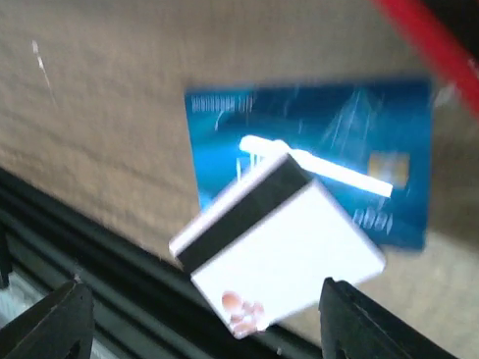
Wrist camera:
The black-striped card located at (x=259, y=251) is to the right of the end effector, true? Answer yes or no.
Yes.
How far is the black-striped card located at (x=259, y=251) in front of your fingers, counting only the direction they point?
Approximately 5 cm.
